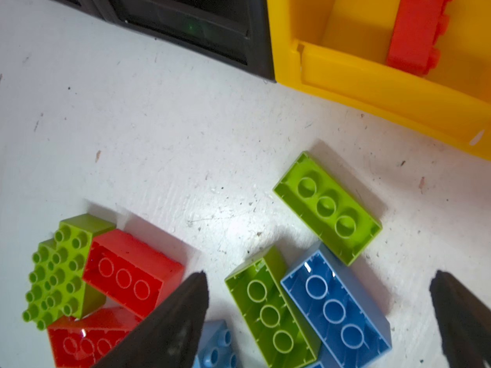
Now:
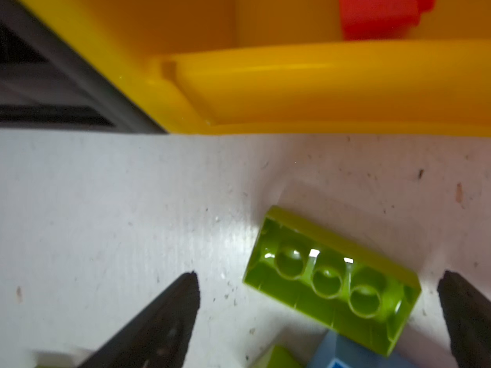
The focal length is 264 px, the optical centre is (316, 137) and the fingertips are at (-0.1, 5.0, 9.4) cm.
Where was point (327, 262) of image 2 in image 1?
[329, 195]
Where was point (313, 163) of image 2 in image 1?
[339, 134]
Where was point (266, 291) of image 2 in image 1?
[285, 201]
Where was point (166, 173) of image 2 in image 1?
[241, 108]
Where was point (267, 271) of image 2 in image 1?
[288, 190]
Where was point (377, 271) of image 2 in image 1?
[357, 212]
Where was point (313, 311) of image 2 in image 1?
[310, 223]
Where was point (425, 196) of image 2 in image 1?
[401, 178]
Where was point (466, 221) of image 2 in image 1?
[421, 201]
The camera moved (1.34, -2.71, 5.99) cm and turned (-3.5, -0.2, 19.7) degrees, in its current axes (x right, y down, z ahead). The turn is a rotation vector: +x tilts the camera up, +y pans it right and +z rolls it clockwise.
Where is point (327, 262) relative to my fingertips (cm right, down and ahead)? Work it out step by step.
In image 1: (329, 195)
Lens distortion: small
With the camera's turn undone = (329, 195) rotated by (3.5, 0.2, -19.7) degrees = (346, 171)
Parallax in y = 171 − 262 = -91 px
Pixels from centre = 171 − 137 = 34 px
Depth = (focal length × move down − pixels from centre × move ahead) / parallax = (264 × (-2.71) − 34 × 5.99) / (-91) = (-715.44 − 203.66) / (-91) = -919.1 / (-91) = 10.1 cm
Right of the camera ≈ 0.4 cm
Down from the camera ≈ 4.5 cm
From the fingertips = (right, down, depth) − fingertips = (0.4, 4.5, 10.1) − (-0.1, 5.0, 9.4) = (0.5, -0.5, 0.7) cm
Is that point where the fingertips would close? maybe
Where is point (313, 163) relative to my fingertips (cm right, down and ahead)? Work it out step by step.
In image 1: (339, 134)
Lens distortion: small
With the camera's turn undone = (339, 134) rotated by (3.5, 0.2, -19.7) degrees = (335, 110)
Parallax in y = 110 − 163 = -53 px
Pixels from centre = 110 − 137 = -27 px
Depth = (focal length × move down − pixels from centre × move ahead) / parallax = (264 × (-2.71) − (-27) × 5.99) / (-53) = (-715.44 − (-161.73)) / (-53) = -553.71 / (-53) = 10.4 cm
Right of the camera = (x − centre x) × depth / focal length = (313 − 316) × 10.4 / 264 = -0.1 cm
Down from the camera = (y − centre y) × depth / focal length = (163 − 137) × 10.4 / 264 = 1.0 cm
From the fingertips = (right, down, depth) − fingertips = (-0.1, 1.0, 10.4) − (-0.1, 5.0, 9.4) = (0.0, -4.0, 1.0) cm
Is that point where the fingertips would close? no
